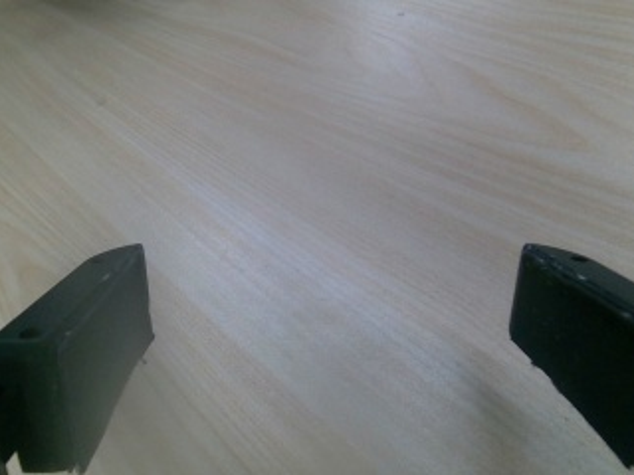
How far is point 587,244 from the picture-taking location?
14.5 centimetres

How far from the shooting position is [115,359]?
0.080 meters

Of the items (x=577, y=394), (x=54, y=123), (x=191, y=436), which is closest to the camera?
(x=577, y=394)

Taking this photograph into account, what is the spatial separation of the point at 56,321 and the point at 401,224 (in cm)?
11.9

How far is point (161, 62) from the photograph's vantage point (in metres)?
0.233

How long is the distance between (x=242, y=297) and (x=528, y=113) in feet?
0.439

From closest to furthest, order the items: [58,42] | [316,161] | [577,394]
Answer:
[577,394]
[316,161]
[58,42]

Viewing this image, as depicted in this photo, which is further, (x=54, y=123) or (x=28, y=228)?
(x=54, y=123)

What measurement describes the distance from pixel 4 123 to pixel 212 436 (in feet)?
0.694

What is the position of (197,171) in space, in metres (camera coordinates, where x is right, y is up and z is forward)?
(-0.052, 0.029, 0.185)

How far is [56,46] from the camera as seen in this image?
10.33 inches

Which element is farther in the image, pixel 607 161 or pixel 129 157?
pixel 129 157

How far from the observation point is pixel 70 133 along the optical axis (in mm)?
213

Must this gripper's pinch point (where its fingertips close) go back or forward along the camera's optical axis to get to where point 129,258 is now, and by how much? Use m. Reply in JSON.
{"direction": "back", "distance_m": 0.025}

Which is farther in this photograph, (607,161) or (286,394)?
(607,161)

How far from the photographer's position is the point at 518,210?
155 millimetres

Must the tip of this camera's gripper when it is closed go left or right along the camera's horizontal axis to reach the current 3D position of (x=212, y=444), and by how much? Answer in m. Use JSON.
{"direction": "left", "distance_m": 0.033}

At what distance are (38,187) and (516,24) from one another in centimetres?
23.7

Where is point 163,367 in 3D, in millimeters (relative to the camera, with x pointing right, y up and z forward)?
(-51, -43, 140)

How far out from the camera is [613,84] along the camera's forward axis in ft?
0.586

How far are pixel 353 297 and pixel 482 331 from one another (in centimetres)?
4.1

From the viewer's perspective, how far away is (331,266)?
6.00 inches

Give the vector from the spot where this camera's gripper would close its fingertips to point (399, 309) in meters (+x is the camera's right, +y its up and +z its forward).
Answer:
(0.024, -0.017, 0.028)

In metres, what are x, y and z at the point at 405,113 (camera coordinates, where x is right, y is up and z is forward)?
(0.037, 0.053, 0.186)

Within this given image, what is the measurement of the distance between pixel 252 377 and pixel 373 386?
1.48 inches

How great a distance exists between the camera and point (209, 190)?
178mm

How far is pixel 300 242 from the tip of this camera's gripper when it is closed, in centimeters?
4.8
